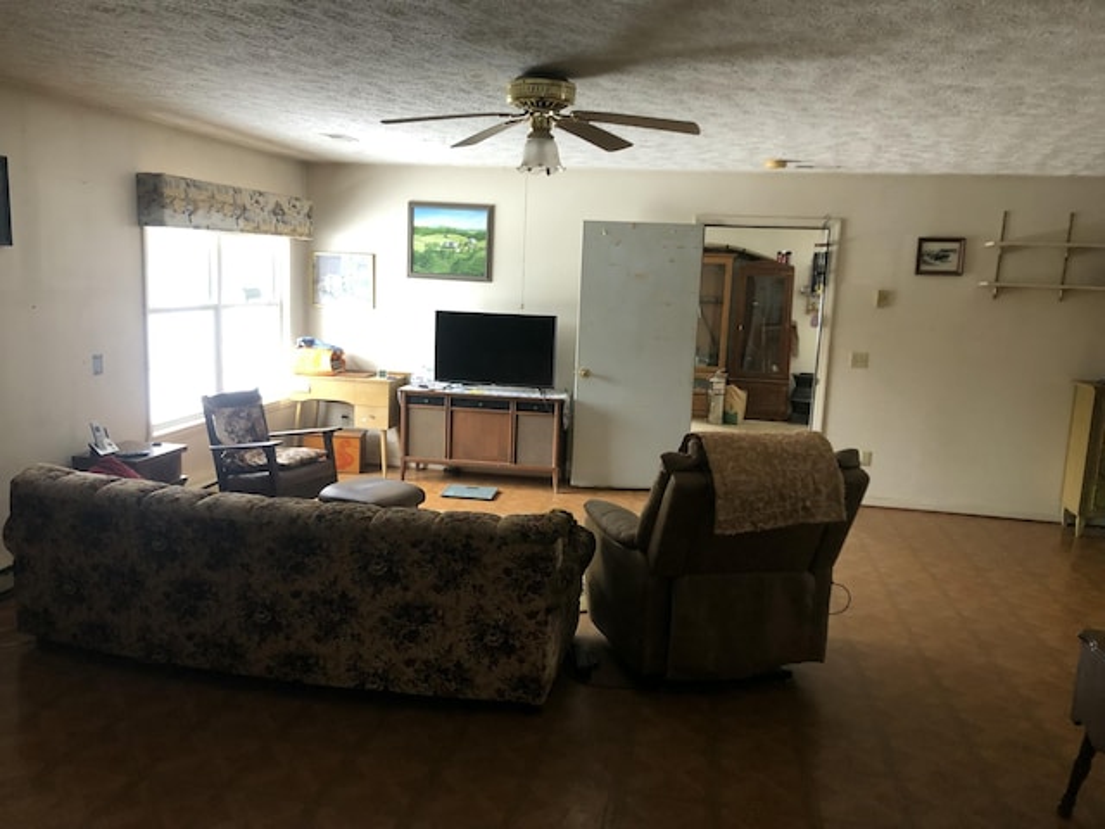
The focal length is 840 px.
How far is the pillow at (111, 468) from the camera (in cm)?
424.2
